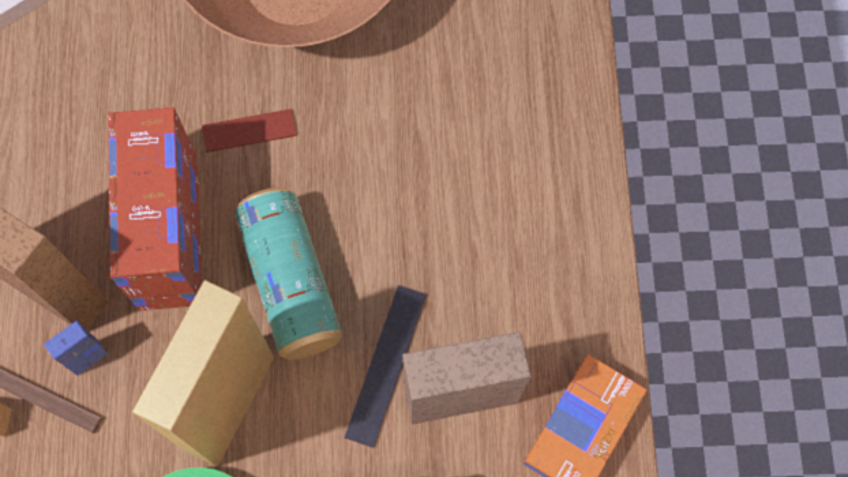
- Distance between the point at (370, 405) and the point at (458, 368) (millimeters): 133
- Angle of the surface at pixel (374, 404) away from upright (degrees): 90
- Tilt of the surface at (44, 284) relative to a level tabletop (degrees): 90
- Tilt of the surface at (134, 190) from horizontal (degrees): 0
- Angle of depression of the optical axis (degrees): 72
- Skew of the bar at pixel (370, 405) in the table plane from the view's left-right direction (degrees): 72
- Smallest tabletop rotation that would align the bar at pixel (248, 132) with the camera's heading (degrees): 77
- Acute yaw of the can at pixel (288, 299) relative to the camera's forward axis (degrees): 21
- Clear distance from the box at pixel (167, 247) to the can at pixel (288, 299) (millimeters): 33
